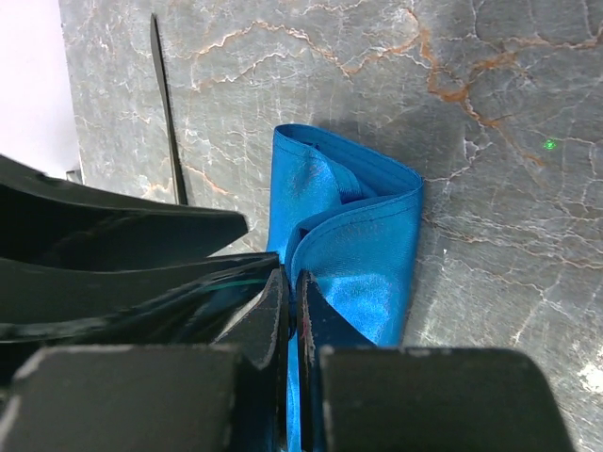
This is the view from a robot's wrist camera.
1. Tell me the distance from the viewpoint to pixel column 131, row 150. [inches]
15 in
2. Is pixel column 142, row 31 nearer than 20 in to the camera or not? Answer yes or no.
Yes
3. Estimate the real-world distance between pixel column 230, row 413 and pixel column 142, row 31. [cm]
33 cm
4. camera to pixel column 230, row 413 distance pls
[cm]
3 cm
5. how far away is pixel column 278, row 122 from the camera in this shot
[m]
0.20 m
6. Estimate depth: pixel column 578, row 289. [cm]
12 cm
